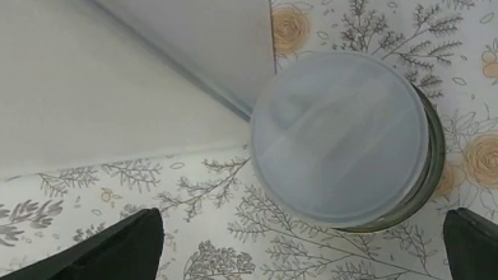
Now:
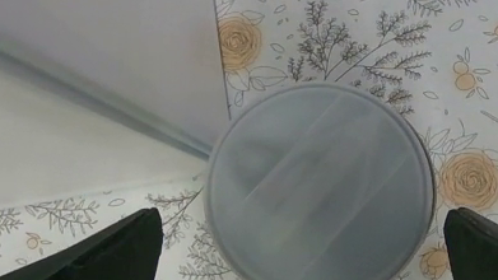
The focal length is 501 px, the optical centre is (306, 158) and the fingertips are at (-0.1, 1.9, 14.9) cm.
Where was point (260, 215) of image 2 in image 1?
[287, 156]
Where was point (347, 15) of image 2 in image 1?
[386, 8]
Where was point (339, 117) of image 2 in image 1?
[356, 78]
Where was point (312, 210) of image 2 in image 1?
[331, 151]
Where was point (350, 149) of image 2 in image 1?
[364, 103]
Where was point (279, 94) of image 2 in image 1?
[311, 60]
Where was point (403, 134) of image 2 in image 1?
[409, 95]
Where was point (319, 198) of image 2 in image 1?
[335, 141]
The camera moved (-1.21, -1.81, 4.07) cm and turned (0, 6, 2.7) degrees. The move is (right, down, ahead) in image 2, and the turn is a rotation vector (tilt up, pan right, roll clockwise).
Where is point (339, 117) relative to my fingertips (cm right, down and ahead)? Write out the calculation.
Same point in image 1: (356, 78)
Lens distortion: small
Without the rotation = (356, 78) rotated by (0, -6, -2.7) degrees = (300, 77)
Shift in y = 77 - 117 = -40 px
Pixels from centre = 77 - 158 = -81 px
Depth = (focal length * move down - pixels from centre * move ahead) / shift = (501 * (-1.81) - (-81) * 4.07) / (-40) = (-906.81 - (-329.67)) / (-40) = -577.14 / (-40) = 14.4 cm
Right of the camera = (x - centre x) * depth / focal length = (339 - 306) * 14.4 / 501 = 0.9 cm
Down from the camera = (y - centre y) * depth / focal length = (117 - 158) * 14.4 / 501 = -1.2 cm
Offset = (right, down, depth) - fingertips = (0.9, -1.2, 14.4) - (-0.1, 1.9, 14.9) = (1.0, -3.1, -0.5) cm
Between the fingers? no
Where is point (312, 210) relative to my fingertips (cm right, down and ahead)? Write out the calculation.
Same point in image 1: (331, 151)
Lens distortion: small
Without the rotation = (331, 151) rotated by (0, -6, -2.7) degrees = (278, 151)
Shift in y = 151 - 210 = -59 px
Pixels from centre = 151 - 158 = -7 px
Depth = (focal length * move down - pixels from centre * move ahead) / shift = (501 * (-1.81) - (-7) * 4.07) / (-59) = (-906.81 - (-28.49)) / (-59) = -878.32 / (-59) = 14.9 cm
Right of the camera = (x - centre x) * depth / focal length = (312 - 306) * 14.9 / 501 = 0.2 cm
Down from the camera = (y - centre y) * depth / focal length = (210 - 158) * 14.9 / 501 = 1.5 cm
Offset = (right, down, depth) - fingertips = (0.2, 1.5, 14.9) - (-0.1, 1.9, 14.9) = (0.3, -0.4, 0.0) cm
Between the fingers? yes
